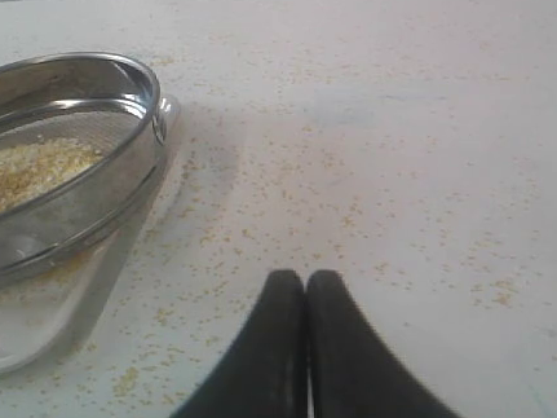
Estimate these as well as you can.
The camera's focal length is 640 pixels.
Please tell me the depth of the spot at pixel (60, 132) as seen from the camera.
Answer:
I'd estimate 494 millimetres.
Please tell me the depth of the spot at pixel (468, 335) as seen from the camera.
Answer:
I'd estimate 305 millimetres.
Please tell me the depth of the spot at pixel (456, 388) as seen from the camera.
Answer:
I'd estimate 285 millimetres.
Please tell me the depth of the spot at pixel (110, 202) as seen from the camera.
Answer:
I'd estimate 375 millimetres.
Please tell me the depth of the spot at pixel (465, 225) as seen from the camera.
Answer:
I'd estimate 361 millimetres.
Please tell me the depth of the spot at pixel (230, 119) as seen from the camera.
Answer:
I'd estimate 487 millimetres.
